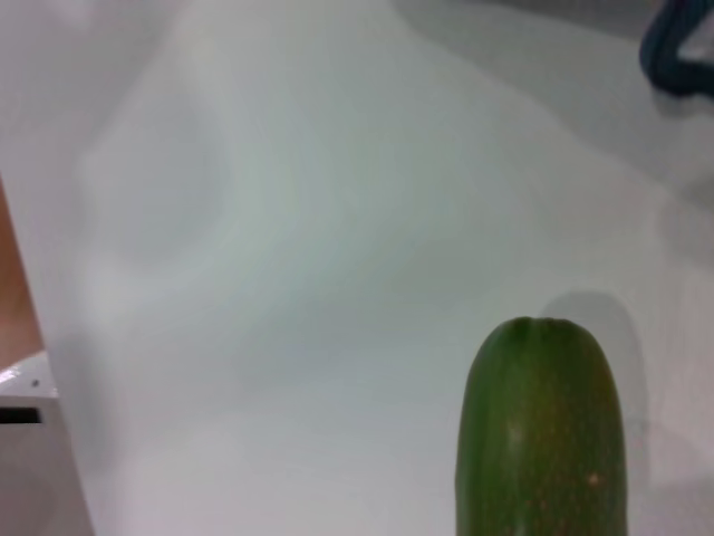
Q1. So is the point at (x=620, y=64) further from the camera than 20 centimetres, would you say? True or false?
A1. True.

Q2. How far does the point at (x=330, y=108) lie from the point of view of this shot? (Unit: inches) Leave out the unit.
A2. 12

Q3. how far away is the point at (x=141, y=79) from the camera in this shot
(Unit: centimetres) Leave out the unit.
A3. 32

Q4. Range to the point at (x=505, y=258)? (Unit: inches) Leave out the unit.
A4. 11

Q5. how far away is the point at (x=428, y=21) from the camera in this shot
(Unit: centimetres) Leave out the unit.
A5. 28

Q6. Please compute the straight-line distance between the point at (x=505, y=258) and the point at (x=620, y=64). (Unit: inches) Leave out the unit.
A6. 3

